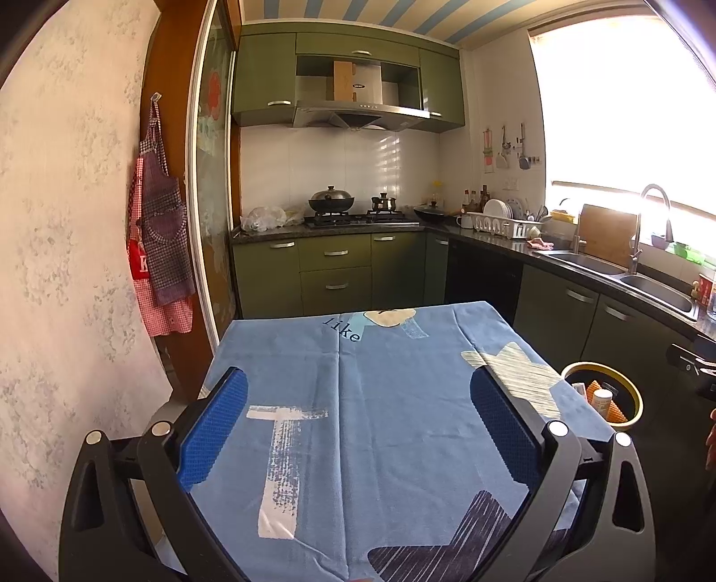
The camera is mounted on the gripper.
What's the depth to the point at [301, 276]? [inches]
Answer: 67.0
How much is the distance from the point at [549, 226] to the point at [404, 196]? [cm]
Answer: 125.5
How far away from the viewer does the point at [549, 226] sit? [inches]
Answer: 51.9
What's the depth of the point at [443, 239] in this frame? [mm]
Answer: 1616
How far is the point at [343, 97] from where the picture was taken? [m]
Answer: 1.565
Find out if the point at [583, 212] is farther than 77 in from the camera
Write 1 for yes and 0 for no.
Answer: 0
